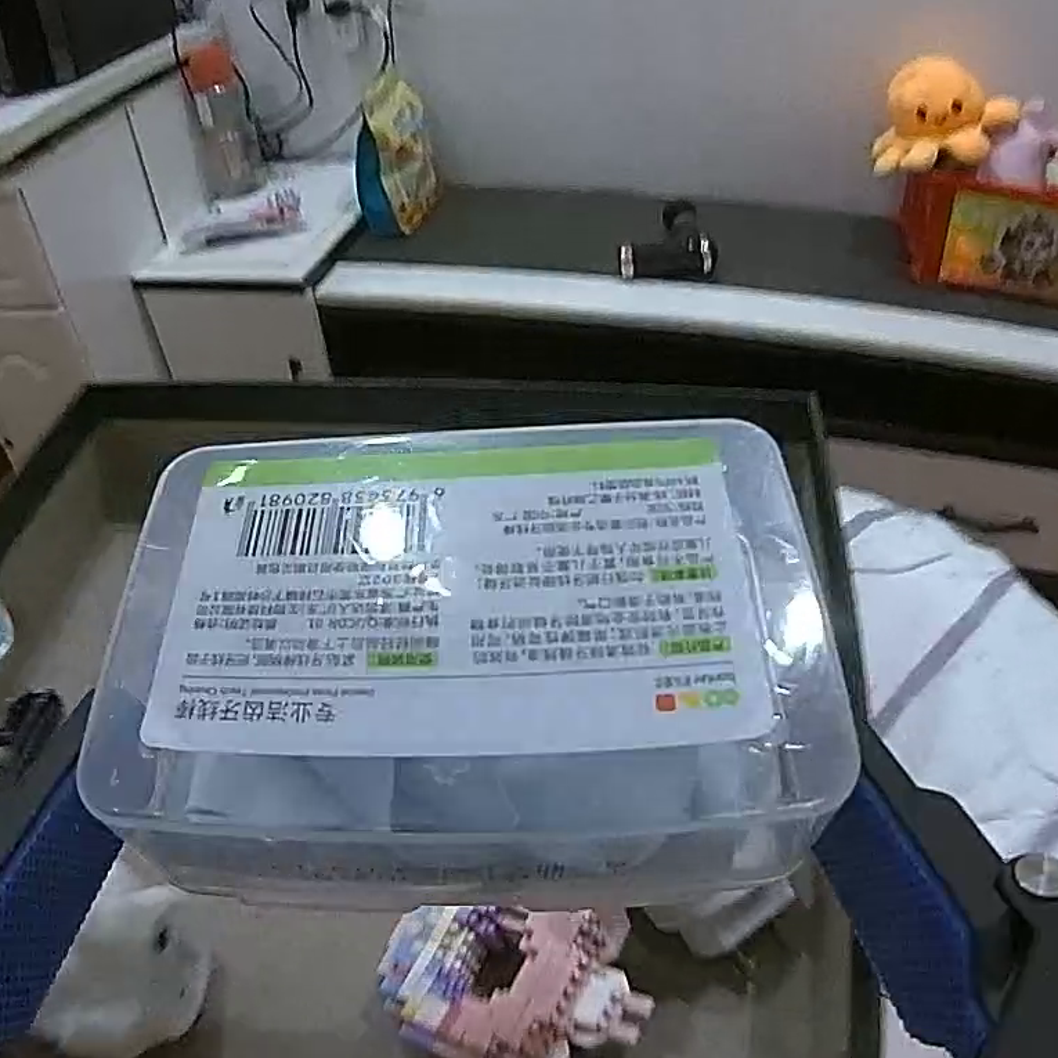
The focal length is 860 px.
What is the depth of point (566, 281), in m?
1.06
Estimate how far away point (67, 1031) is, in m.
0.14
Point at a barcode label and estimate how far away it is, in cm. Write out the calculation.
Position in the image: (336, 526)
Edge pixels: (242, 531), (429, 528)
Size in pixels = √((429 − 242)² + (531 − 528)²) = 187 px
Actual size ≈ 2.4 cm
Distance = focal length × actual size / size in pixels = 860 × 2.4 / 187 = 11.0 cm
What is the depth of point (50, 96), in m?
1.01
